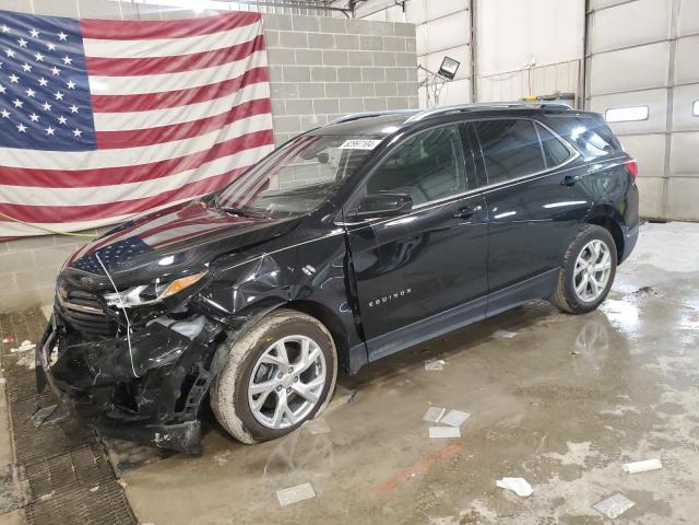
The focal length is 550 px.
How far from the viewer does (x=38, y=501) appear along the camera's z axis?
8.33 feet

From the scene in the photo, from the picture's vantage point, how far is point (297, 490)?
2484 mm

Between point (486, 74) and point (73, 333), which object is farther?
point (486, 74)

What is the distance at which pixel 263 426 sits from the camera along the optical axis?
279cm

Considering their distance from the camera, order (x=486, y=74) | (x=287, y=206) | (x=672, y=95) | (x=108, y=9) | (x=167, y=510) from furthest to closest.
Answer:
1. (x=486, y=74)
2. (x=672, y=95)
3. (x=108, y=9)
4. (x=287, y=206)
5. (x=167, y=510)

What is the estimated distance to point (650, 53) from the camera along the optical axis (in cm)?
907

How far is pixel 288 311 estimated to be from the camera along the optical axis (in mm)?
2842

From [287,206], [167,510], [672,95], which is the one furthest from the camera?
[672,95]

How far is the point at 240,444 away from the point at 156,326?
0.82 metres

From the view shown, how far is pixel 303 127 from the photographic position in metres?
6.70

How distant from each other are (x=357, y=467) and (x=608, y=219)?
117 inches

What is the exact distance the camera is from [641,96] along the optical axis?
9.34 m

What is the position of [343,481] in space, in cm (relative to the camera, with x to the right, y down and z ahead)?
(-3, 101, 253)

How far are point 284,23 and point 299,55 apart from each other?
0.38 metres

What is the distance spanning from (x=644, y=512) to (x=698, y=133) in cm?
834

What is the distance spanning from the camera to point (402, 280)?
3.14m

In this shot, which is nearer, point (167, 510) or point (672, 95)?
point (167, 510)

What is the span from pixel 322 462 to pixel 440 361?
1.34m

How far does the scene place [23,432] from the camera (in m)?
3.16

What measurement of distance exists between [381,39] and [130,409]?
5.98m

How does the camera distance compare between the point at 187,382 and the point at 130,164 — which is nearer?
the point at 187,382

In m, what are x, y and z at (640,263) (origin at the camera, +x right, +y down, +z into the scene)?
(3.19, 0.01, 6.02)

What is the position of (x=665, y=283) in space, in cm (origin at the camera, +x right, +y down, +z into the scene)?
(299, 20, 518)
